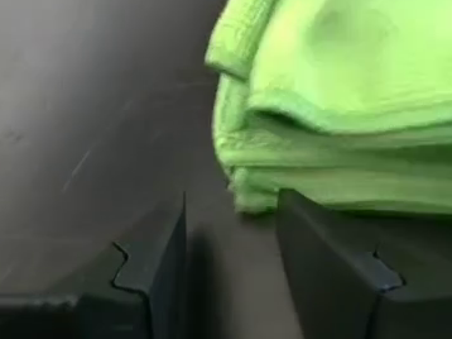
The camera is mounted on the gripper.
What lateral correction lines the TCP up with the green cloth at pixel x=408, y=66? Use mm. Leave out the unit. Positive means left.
-41
